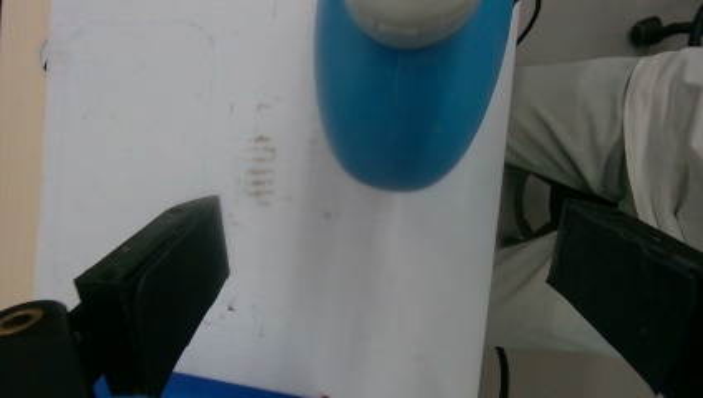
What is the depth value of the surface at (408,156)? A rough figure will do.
10 cm.
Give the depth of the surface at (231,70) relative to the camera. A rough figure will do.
37 cm.
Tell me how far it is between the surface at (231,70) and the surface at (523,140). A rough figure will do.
37 cm.
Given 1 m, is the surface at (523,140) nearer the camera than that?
Yep.
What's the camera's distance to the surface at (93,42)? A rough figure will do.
40 cm.
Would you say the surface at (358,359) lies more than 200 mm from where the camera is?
Yep.
